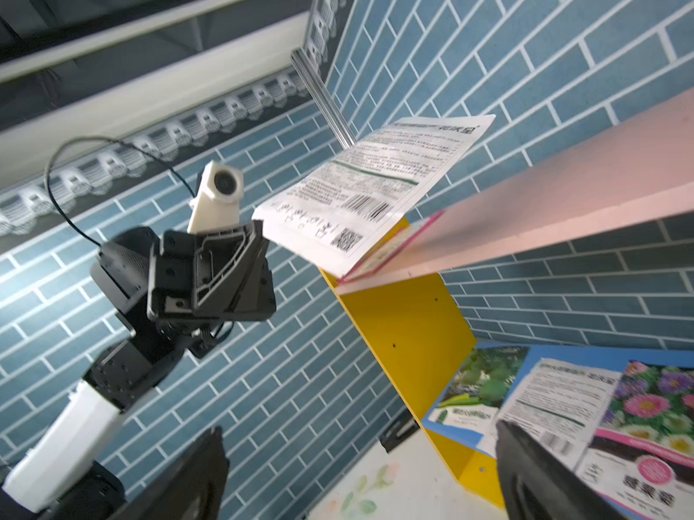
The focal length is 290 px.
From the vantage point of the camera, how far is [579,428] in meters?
0.329

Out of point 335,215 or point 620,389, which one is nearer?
point 335,215

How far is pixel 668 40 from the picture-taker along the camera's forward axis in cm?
31.2

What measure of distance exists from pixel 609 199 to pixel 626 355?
33.9 cm

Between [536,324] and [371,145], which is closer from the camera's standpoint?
[371,145]

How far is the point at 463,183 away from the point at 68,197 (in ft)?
2.770

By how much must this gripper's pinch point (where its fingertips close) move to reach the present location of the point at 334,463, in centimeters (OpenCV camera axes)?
(-3.7, 46.8, 69.4)

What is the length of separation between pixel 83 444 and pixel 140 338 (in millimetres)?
108

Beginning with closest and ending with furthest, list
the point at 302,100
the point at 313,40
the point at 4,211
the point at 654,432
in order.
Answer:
the point at 654,432
the point at 4,211
the point at 313,40
the point at 302,100

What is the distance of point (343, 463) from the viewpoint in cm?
79.4

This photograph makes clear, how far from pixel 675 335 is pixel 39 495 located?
0.846m

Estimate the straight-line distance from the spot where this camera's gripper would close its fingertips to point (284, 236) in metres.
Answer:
0.136

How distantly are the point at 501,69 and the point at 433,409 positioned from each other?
52.9cm

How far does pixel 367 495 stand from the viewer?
62.3 centimetres

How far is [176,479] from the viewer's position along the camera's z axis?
2.89 inches

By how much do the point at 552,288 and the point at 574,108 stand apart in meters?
0.328

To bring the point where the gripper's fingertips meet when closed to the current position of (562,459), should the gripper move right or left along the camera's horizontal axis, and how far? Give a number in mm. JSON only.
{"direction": "right", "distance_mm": 237}

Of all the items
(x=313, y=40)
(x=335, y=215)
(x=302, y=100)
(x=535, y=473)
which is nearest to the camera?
(x=535, y=473)

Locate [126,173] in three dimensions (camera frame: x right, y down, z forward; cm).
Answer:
(-49.7, -18.2, 67.7)

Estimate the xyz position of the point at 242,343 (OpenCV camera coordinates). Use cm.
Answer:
(-26.3, 19.9, 73.7)

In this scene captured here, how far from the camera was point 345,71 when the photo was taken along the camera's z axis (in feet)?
2.419

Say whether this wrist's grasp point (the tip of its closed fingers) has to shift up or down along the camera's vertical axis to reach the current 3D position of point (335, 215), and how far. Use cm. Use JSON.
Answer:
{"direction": "up", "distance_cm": 8.2}

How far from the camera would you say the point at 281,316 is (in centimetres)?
77.3

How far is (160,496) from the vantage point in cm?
6.8

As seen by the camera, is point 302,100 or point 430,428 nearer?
point 430,428

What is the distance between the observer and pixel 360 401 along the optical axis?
0.825 metres

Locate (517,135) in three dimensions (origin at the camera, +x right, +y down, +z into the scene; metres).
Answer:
(0.285, -0.192, 0.487)
